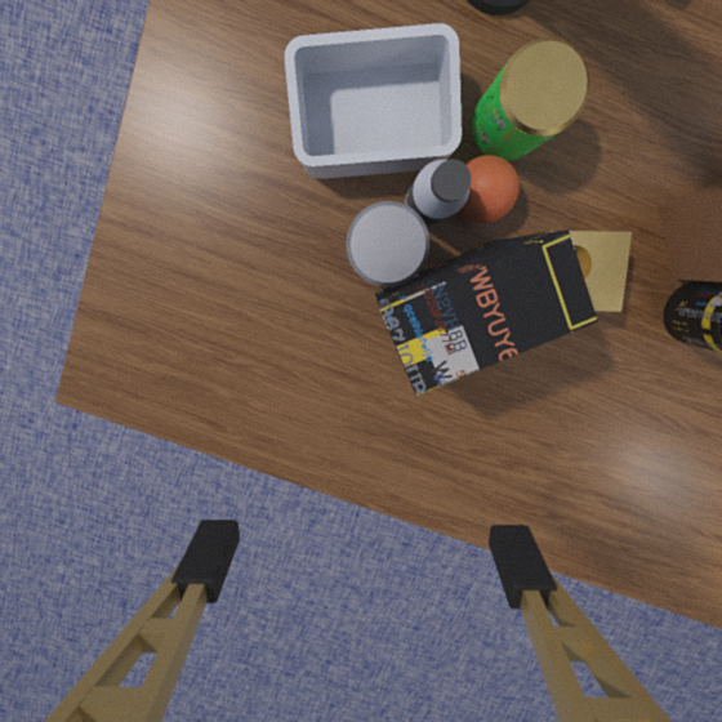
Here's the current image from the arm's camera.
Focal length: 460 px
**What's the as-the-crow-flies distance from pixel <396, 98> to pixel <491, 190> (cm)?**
approximately 14.3 centimeters

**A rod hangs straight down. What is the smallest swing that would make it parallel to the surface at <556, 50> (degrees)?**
approximately 90 deg

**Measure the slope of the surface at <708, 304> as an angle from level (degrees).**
approximately 90 deg

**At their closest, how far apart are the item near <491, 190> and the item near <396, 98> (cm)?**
approximately 1.8 centimeters

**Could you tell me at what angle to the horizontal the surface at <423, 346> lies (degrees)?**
approximately 0 deg

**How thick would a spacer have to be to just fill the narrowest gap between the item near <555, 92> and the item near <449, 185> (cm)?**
approximately 5.2 centimeters

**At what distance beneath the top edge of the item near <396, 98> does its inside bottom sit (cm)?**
approximately 6.0 centimeters

